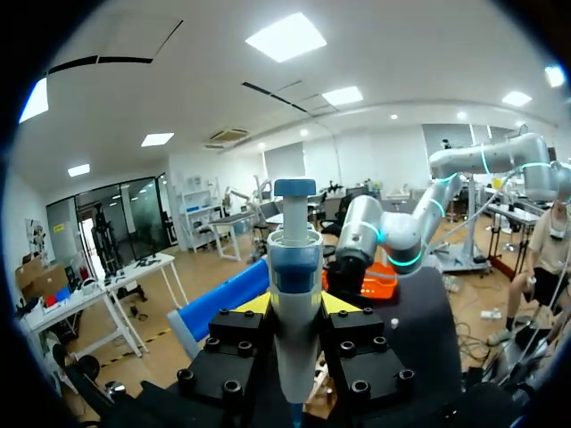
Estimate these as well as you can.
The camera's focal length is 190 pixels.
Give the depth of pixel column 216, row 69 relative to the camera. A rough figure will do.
1.4 metres
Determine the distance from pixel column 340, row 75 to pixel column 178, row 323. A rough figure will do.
2.9 metres
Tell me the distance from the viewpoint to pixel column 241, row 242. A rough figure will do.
4.4 metres
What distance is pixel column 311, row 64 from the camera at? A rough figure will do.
1.7 metres
